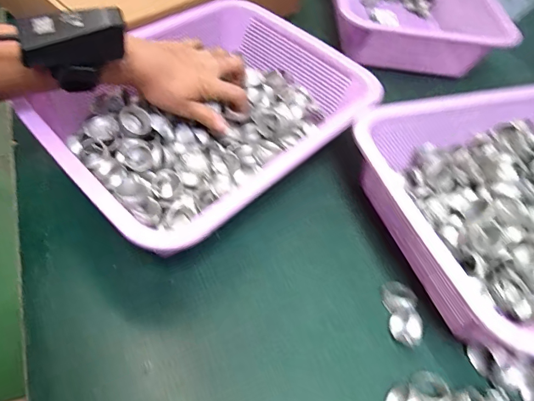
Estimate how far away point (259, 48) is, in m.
0.36
